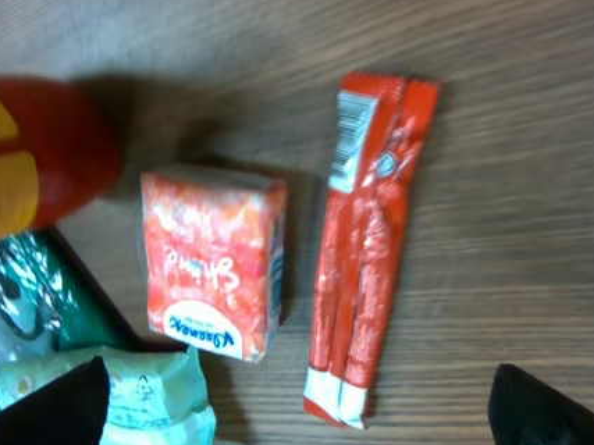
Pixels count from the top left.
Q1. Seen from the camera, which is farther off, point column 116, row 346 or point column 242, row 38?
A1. point column 116, row 346

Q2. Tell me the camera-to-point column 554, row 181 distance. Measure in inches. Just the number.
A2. 5.7

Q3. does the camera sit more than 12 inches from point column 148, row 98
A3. no

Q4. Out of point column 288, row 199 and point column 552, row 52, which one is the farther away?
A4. point column 288, row 199

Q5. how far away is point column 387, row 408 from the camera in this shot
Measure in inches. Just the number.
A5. 7.8

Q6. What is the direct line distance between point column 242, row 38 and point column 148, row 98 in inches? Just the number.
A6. 2.0

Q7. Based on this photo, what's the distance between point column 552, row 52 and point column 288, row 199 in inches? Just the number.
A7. 4.1

